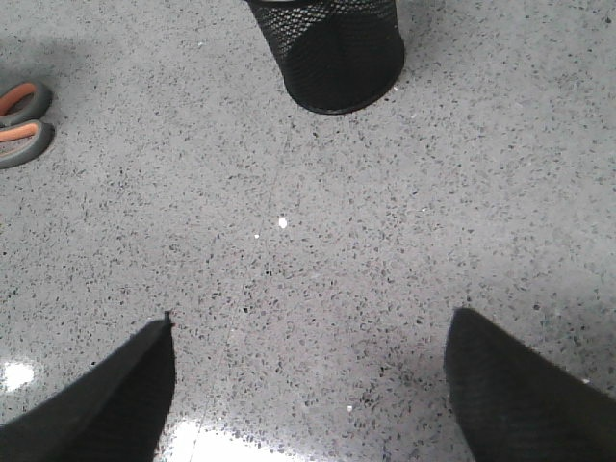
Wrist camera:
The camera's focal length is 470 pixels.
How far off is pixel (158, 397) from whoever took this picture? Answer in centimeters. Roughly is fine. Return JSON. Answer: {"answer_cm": 10}
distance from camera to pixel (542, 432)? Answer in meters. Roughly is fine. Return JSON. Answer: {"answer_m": 0.07}
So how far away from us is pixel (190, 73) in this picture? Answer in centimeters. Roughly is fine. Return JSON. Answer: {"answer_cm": 36}
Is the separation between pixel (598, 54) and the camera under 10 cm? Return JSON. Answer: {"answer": false}
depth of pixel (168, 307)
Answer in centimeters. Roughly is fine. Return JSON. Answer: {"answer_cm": 28}
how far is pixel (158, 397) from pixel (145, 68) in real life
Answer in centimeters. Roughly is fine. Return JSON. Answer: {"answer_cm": 33}
